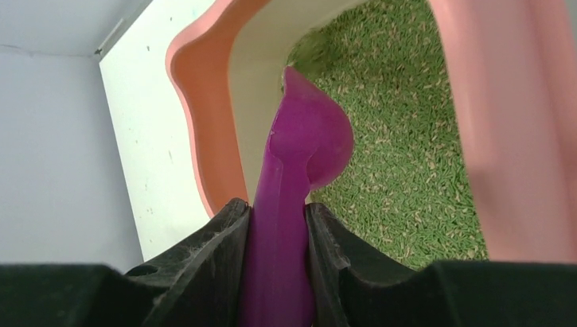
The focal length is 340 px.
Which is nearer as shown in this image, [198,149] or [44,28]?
[198,149]

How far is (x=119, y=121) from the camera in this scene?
79.1cm

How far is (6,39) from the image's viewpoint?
2.263 ft

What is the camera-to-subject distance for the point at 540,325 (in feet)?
0.101

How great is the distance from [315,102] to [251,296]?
0.108 meters

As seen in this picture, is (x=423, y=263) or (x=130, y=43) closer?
(x=423, y=263)

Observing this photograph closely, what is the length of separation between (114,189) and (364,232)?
731 mm

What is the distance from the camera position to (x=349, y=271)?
75 millimetres

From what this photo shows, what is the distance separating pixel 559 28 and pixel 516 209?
3.58 inches

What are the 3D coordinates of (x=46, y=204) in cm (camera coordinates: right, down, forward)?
(-54.8, 9.2, 76.1)

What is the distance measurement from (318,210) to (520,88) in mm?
108

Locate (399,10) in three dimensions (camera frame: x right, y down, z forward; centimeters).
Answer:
(9.5, -13.1, 29.5)

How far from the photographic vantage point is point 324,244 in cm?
9.5

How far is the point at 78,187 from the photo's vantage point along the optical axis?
2.652 ft

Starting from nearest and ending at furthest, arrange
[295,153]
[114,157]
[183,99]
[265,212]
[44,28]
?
[265,212], [295,153], [183,99], [44,28], [114,157]

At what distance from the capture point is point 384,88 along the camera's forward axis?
0.314m

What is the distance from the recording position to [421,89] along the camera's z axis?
0.293m

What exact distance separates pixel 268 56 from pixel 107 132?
0.667 meters

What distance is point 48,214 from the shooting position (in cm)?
76.0

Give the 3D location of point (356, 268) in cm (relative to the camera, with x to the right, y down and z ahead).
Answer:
(1.5, 2.4, 7.7)

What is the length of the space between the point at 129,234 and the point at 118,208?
0.073 m

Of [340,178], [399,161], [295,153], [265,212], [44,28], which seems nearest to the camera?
[265,212]

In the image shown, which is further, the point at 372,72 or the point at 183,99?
the point at 372,72
